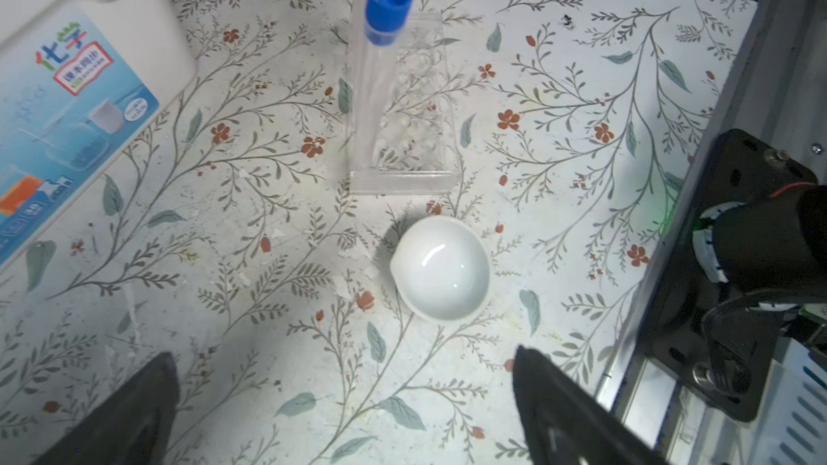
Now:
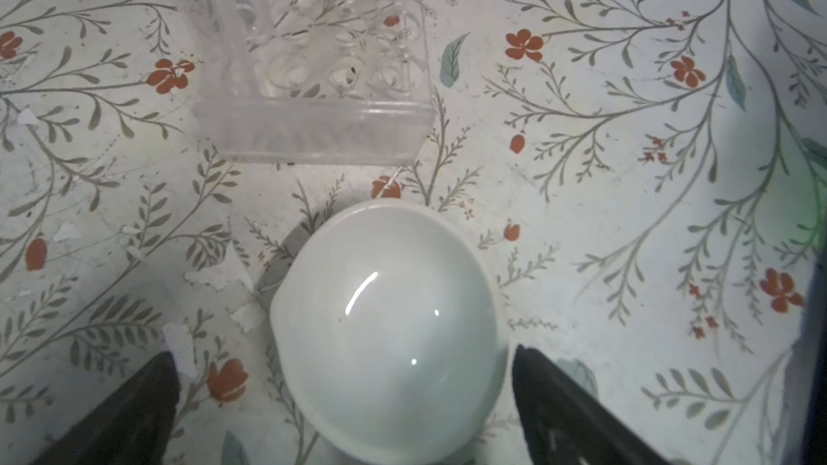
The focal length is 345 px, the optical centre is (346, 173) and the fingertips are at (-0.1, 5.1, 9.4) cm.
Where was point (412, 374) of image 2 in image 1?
[453, 291]
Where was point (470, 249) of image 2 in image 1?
[478, 239]
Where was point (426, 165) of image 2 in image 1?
[454, 194]
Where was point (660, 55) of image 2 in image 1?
[588, 123]
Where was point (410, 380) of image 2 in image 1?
[452, 294]
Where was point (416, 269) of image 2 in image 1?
[453, 247]
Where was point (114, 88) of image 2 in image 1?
[284, 155]
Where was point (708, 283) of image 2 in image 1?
[600, 252]
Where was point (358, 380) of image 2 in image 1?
[430, 294]
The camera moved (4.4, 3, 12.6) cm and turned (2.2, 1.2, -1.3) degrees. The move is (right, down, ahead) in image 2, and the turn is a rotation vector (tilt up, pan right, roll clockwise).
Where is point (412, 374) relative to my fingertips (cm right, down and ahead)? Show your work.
Same point in image 1: (453, 291)
Lens distortion: small, but non-square pixels can throw off triangulation
Depth by eye ≈ 10.6 cm
Right of the camera ≈ 2.0 cm
Down from the camera ≈ 5.8 cm
From the fingertips = (right, down, depth) - fingertips = (2.0, 5.8, 10.6) - (-0.1, 5.1, 9.4) = (2.1, 0.7, 1.2) cm
If I closed now, would that point be between the fingertips? maybe
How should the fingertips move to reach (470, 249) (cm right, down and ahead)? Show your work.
Same point in image 1: (478, 239)
Lens distortion: small
With the camera's turn undone = (478, 239) rotated by (-2.2, -1.2, 1.3) degrees = (469, 255)
Disparity in y = 255 - 249 = 6 px, too small to triangulate
Depth by eye ≈ 10.6 cm
Right of the camera = (x - centre x) * depth / focal length = (470 - 346) * 10.6 / 345 = 3.8 cm
Down from the camera = (y - centre y) * depth / focal length = (249 - 173) * 10.6 / 345 = 2.3 cm
From the fingertips = (right, down, depth) - fingertips = (3.8, 2.3, 10.6) - (-0.1, 5.1, 9.4) = (3.9, -2.8, 1.2) cm
If I closed now, would that point be between the fingertips? no
